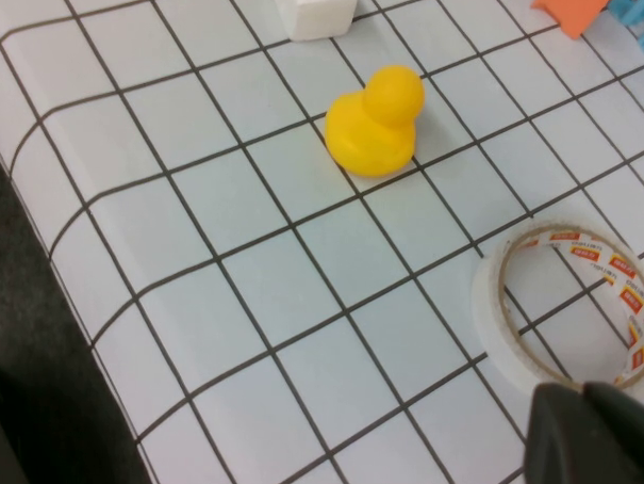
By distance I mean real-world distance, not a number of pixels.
- How distant is point (78, 441) from point (12, 482)?
- 0.159 m
- the depth at point (12, 482)?
- 0.872 m
- I'm wondering how far point (527, 376) is from the yellow duck at (376, 121).
- 0.137 m
